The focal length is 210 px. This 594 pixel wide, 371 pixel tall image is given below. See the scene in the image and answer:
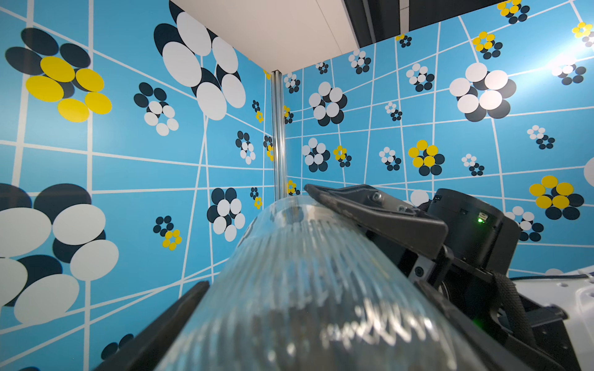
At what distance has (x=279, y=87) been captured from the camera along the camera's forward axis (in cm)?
78.1

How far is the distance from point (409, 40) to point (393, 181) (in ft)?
1.282

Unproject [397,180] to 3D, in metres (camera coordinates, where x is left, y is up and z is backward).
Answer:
(-0.273, -0.017, -0.631)

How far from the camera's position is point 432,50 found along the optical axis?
58.5 centimetres

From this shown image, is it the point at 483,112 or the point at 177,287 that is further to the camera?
the point at 483,112

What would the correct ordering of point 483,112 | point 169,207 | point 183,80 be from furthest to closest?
point 483,112, point 183,80, point 169,207

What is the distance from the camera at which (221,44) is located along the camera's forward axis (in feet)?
1.877

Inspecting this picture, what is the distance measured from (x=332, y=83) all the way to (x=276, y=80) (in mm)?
214

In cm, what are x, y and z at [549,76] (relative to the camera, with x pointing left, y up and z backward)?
(-57.0, 21.5, -48.5)

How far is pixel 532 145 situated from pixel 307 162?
0.599 meters

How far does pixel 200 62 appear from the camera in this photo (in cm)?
51.0

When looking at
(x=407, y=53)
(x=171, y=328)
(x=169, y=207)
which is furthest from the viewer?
(x=407, y=53)

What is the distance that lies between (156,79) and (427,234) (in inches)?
20.40

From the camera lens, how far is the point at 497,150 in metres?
0.533

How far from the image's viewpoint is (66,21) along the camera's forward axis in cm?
30.2

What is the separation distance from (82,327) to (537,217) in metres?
0.908

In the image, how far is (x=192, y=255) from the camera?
46.1cm

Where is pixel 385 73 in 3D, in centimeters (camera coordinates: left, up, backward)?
(-24.0, 29.2, -64.0)

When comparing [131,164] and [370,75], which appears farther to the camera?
[370,75]

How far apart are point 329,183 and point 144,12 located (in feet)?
1.961

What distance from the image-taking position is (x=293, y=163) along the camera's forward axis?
2.540ft

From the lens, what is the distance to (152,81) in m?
0.406

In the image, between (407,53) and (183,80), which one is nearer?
(183,80)
